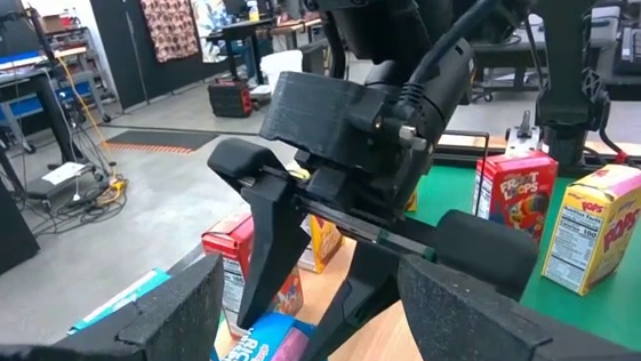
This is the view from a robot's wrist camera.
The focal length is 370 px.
> Which side should I shove the yellow carton seen at x=601, y=201 from, left or right, so it slides out of the frame across the closer side edge?
left
> Would the centre of the photo get closer to the yellow carton seen at x=601, y=201 if the yellow carton seen at x=601, y=201 were nudged slightly leftward?
yes
